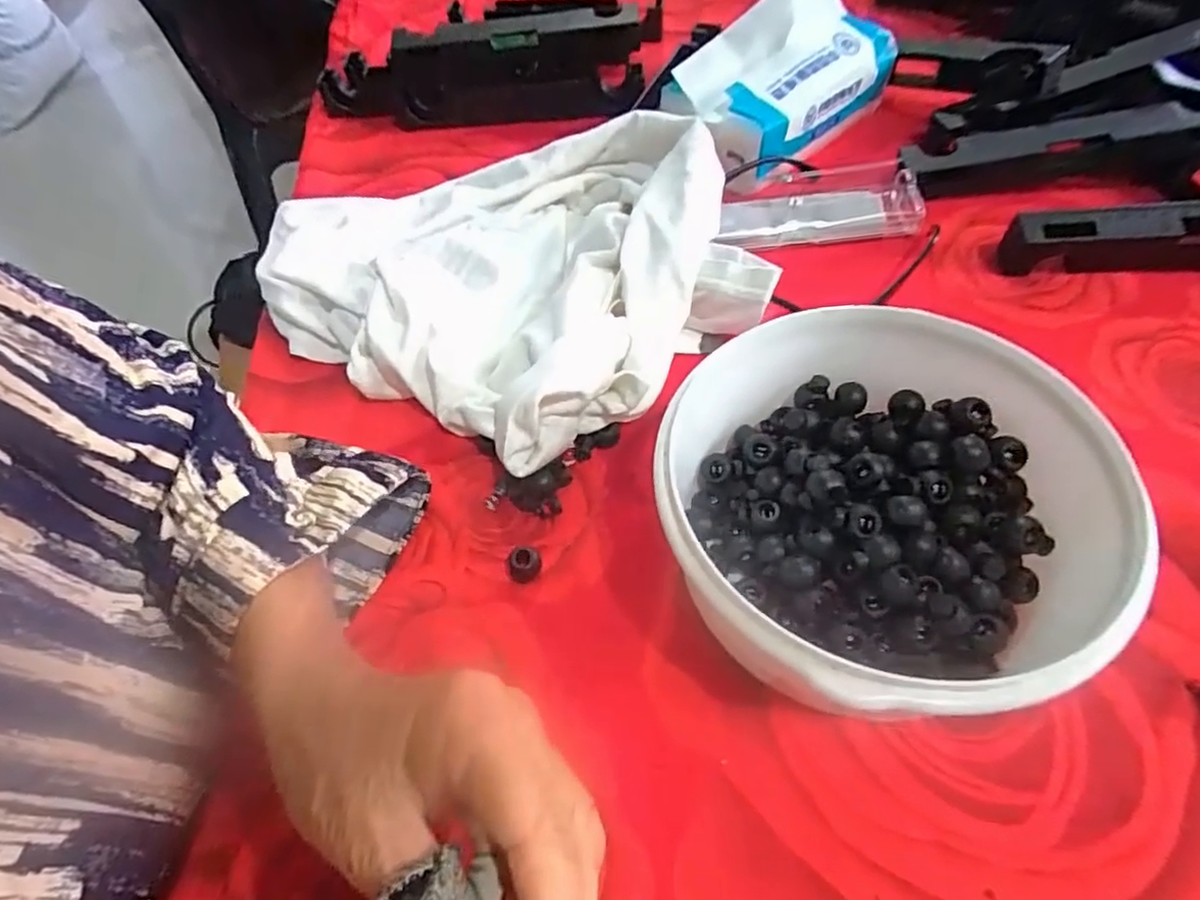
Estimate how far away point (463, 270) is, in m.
0.365
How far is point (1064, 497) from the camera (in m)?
0.221
